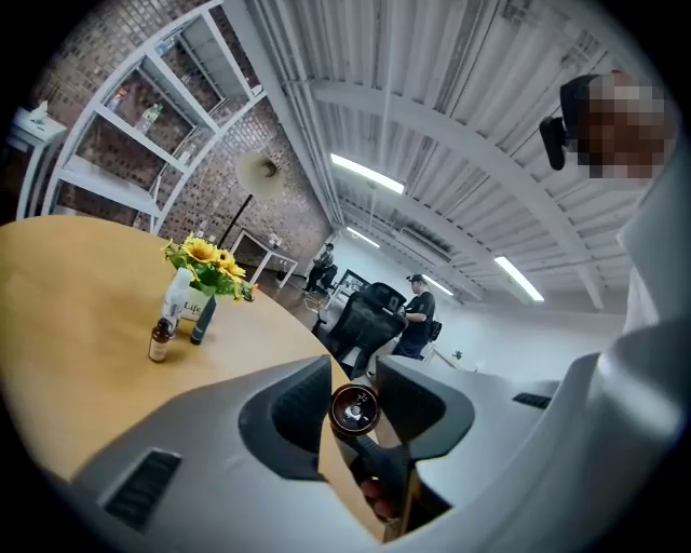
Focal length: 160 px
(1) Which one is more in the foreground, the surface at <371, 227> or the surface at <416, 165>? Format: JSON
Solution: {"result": "surface at <416, 165>"}
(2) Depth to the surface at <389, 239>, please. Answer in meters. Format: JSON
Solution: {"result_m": 4.76}
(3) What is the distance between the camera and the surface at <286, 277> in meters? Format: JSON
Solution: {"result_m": 3.47}
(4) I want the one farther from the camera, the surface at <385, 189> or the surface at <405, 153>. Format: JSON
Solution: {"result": "surface at <385, 189>"}
